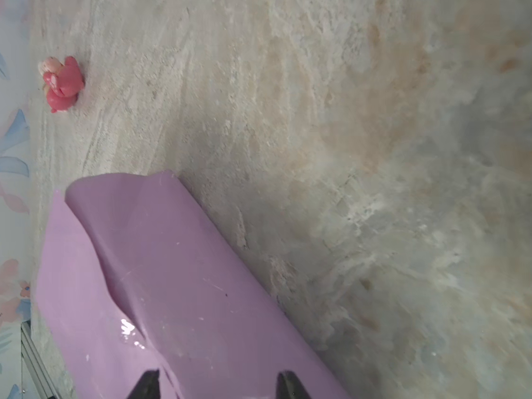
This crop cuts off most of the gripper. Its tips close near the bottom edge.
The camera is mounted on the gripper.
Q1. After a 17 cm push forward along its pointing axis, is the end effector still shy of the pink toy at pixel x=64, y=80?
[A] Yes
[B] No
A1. [A]

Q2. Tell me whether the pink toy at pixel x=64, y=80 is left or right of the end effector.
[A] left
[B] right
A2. [A]

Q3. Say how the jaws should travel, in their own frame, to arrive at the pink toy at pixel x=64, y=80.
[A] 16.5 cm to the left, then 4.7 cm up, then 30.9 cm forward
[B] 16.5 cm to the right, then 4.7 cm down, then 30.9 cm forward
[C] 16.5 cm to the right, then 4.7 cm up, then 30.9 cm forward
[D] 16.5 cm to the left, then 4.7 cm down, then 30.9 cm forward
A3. [A]

